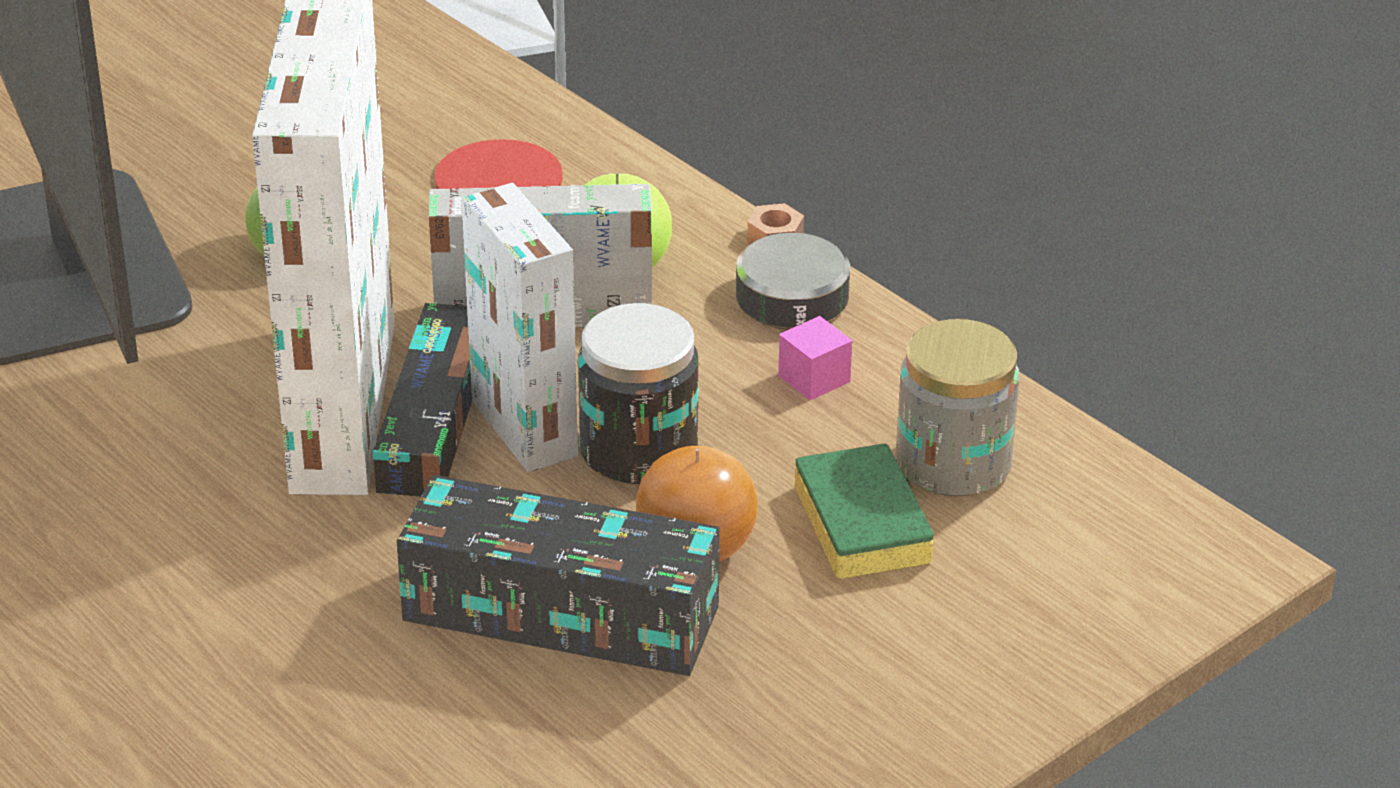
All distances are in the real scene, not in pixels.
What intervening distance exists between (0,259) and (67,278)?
0.060m

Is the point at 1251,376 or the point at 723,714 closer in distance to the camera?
the point at 723,714

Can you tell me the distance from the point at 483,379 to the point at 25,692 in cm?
39.7

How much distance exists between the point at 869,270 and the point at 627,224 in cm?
127.8

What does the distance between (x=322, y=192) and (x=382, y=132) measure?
0.530 m

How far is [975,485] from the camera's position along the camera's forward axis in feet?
6.566

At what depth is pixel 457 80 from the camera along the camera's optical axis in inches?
96.35

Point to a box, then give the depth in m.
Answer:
(326, 241), 1.882 m

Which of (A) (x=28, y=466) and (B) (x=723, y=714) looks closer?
(B) (x=723, y=714)

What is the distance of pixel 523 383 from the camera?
78.13 inches

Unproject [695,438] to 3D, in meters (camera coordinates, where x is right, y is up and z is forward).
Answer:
(-0.003, -0.031, 2.026)

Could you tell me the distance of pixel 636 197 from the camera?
6.960 feet

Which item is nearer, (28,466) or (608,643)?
(608,643)

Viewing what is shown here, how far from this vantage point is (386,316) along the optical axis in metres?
2.114

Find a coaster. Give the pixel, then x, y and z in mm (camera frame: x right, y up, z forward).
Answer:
(498, 166), at (-161, 182, 2335)

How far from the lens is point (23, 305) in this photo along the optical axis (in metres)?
2.169

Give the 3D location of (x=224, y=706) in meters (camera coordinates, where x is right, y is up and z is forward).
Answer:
(-0.300, -0.197, 1.842)

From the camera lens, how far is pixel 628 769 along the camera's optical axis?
1.799 m

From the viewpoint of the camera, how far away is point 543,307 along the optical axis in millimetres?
1953
